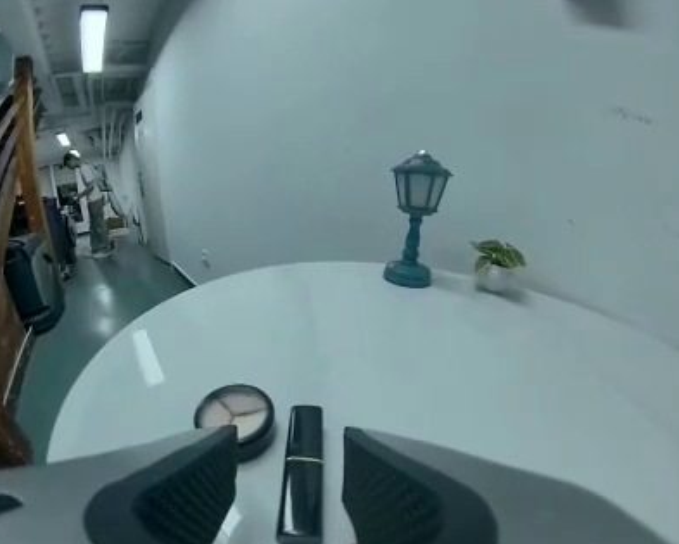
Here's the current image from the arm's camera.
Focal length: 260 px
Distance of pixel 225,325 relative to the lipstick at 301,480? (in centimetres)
~19.3 centimetres
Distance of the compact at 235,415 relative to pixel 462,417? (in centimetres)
~15.4 centimetres
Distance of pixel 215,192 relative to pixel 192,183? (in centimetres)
~39.0 centimetres
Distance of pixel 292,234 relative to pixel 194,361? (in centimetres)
~74.5 centimetres
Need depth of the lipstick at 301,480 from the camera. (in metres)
~0.099 metres
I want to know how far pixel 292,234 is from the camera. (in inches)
~35.7 inches
